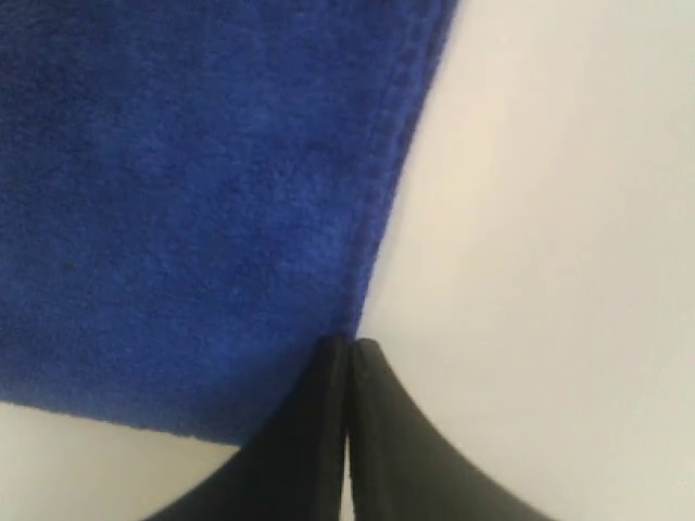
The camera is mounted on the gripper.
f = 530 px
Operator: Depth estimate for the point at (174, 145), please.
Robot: 11.7 cm
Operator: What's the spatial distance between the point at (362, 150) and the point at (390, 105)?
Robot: 1.1 cm
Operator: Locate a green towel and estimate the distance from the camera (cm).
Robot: can't see any green towel
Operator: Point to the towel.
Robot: (184, 197)
